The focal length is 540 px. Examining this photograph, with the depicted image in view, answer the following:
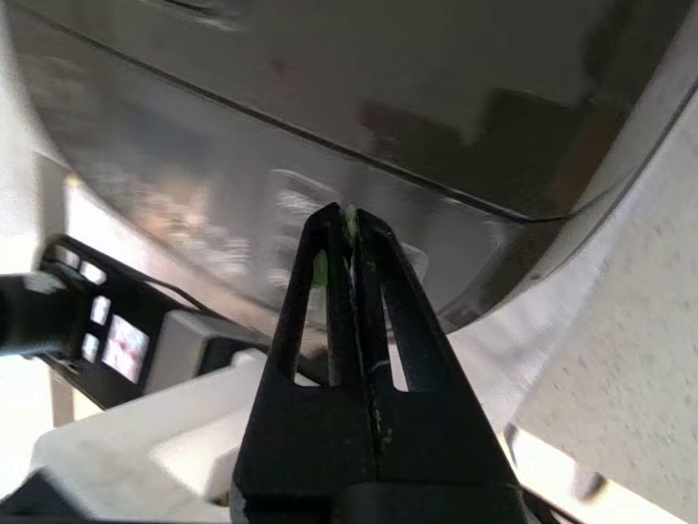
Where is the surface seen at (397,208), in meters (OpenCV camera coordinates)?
(0.013, -0.015, 0.146)

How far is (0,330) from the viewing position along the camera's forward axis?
491mm

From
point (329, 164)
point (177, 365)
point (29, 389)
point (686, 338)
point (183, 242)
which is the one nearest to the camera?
point (329, 164)

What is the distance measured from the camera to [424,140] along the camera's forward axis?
5.33 inches

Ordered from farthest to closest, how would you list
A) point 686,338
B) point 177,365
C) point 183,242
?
point 177,365 → point 686,338 → point 183,242

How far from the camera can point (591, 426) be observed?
35.5 centimetres

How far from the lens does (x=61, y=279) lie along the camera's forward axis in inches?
22.20

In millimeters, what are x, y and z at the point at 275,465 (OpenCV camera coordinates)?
(-10, 28, 75)

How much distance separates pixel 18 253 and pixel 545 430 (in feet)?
2.16

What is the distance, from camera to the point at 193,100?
0.17 m

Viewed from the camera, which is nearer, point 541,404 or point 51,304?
point 541,404

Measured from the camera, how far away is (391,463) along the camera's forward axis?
7.4cm

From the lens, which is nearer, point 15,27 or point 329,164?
point 329,164

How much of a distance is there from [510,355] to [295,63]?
0.896ft

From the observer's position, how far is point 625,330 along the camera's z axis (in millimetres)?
327

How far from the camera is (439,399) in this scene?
0.275ft

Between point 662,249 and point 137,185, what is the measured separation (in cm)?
27.3

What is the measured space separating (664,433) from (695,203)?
13.9 centimetres

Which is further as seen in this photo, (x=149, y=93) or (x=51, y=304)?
(x=51, y=304)

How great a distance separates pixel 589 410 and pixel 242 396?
0.23 meters

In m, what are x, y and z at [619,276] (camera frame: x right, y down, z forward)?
(0.153, 0.008, 0.319)

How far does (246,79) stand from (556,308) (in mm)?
254

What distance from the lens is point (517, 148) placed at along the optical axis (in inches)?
4.92
